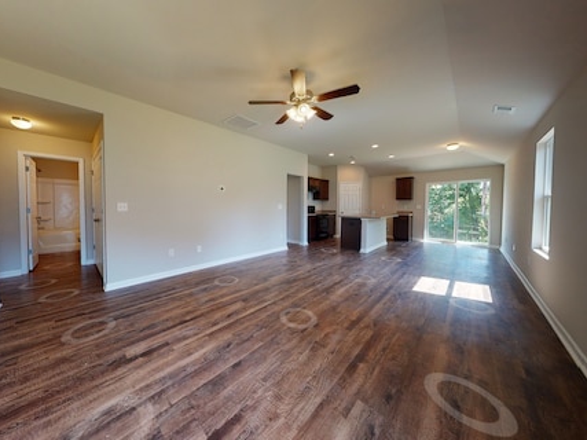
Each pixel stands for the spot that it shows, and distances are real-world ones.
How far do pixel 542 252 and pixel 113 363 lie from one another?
15.6ft

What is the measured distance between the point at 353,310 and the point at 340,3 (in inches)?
111

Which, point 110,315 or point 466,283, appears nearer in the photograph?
point 110,315

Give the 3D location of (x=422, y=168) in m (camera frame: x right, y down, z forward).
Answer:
(3.87, -1.61, 9.04)

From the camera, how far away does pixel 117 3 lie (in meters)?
1.80

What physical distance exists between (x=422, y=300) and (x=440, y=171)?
6.73m

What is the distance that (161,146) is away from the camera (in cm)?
384

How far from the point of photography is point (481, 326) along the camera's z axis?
9.38 feet

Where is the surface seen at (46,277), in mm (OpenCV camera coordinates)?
(-3945, 906, 3718)

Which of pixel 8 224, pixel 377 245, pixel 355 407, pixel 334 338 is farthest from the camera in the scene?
pixel 377 245

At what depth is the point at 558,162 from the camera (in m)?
2.92

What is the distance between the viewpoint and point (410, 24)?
2292 mm

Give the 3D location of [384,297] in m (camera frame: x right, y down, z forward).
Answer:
(1.08, 0.98, 3.59)

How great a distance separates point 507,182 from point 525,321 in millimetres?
4956

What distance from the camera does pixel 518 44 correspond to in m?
2.28

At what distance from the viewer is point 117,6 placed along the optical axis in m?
1.82

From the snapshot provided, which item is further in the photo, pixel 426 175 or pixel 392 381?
pixel 426 175

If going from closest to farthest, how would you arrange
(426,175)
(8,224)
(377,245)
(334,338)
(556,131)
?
(334,338)
(556,131)
(8,224)
(377,245)
(426,175)

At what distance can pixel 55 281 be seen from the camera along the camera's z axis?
3.55 metres

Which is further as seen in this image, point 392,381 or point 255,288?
point 255,288

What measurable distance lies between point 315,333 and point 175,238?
2789mm

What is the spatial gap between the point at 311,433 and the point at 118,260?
3240mm

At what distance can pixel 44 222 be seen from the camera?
5.95m
